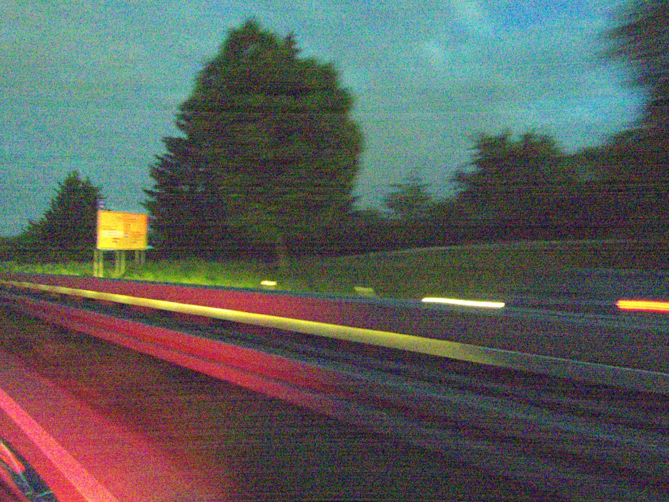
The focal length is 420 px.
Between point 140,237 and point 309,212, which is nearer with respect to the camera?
point 309,212

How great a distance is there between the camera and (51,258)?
71184 mm

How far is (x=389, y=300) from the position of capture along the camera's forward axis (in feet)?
58.6

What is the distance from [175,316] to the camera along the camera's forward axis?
11821mm

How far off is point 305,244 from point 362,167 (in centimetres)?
909

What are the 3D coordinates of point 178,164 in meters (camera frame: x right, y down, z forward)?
(-16.45, -8.91, 44.34)

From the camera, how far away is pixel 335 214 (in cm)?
2366

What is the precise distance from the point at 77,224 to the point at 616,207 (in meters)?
66.8

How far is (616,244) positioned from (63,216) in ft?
226

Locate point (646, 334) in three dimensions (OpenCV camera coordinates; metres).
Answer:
(4.72, 1.24, 6.24)

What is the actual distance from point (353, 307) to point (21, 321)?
33.5ft

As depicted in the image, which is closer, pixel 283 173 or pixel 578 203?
pixel 578 203

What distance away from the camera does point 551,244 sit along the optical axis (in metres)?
17.0

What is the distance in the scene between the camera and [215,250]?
40450mm

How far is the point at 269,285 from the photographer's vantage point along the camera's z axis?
19.9 meters

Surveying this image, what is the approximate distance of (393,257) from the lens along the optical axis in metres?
21.9

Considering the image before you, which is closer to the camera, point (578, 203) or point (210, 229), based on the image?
point (578, 203)

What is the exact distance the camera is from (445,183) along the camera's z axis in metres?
44.6

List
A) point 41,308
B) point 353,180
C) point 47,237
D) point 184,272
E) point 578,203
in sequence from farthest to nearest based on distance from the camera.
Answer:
point 47,237 → point 184,272 → point 353,180 → point 578,203 → point 41,308

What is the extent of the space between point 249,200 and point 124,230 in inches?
812

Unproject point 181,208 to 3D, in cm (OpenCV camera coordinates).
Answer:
(-1585, -430, 4358)

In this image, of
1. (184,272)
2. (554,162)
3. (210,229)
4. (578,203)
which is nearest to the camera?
(578,203)

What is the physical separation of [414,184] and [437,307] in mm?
13503
